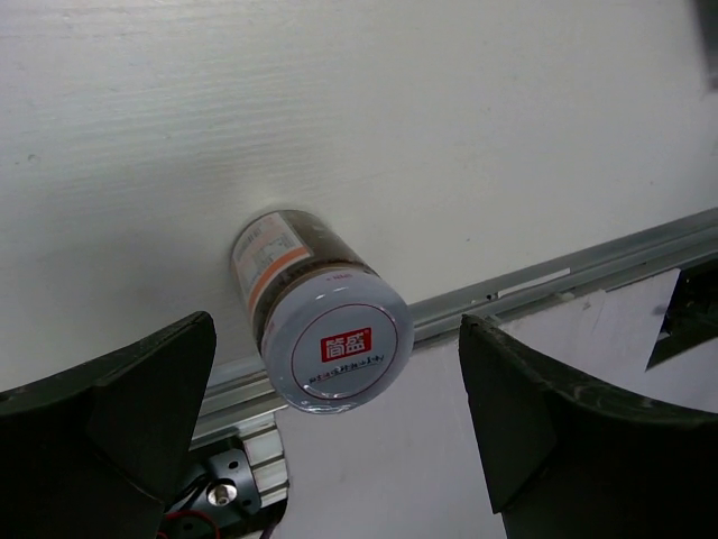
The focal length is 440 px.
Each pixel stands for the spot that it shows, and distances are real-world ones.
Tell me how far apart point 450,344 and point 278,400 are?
5.10 inches

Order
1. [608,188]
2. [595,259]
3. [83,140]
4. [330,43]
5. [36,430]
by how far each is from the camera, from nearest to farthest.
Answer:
[36,430] < [83,140] < [330,43] < [608,188] < [595,259]

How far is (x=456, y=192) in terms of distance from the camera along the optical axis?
0.27 m

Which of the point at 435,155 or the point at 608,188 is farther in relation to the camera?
the point at 608,188

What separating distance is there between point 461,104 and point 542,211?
0.346ft

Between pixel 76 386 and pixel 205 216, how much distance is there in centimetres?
14.9

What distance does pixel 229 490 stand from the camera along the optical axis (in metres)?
0.30

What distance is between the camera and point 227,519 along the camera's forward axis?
308 millimetres

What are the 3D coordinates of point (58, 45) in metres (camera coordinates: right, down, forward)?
(-0.116, -0.090, 0.173)

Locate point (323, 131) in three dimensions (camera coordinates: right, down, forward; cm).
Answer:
(-1.4, -7.3, 22.7)

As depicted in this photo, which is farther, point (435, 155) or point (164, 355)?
point (435, 155)

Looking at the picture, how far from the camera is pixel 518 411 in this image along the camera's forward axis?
9.5 cm

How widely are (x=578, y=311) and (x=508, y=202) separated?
13.6 centimetres

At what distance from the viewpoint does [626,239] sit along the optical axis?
357 mm

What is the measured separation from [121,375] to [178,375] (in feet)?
0.10

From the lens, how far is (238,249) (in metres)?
0.23

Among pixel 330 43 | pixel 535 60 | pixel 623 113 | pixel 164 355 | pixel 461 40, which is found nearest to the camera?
pixel 164 355

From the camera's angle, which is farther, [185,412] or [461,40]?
[461,40]

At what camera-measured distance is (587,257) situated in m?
0.35

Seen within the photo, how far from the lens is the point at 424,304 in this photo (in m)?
0.30

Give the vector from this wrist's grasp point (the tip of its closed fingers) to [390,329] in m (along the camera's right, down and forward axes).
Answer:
(0.021, 0.005, 0.025)

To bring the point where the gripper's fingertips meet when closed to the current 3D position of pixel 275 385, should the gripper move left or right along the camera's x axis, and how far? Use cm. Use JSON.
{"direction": "left", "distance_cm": 2.3}

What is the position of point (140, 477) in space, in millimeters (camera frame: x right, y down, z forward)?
(-48, 46, 99)

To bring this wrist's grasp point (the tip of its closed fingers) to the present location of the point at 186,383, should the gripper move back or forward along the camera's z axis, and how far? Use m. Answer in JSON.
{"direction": "back", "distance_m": 0.024}

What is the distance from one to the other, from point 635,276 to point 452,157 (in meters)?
0.23

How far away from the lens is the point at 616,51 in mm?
276

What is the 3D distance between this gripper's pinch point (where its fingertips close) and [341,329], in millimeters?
16
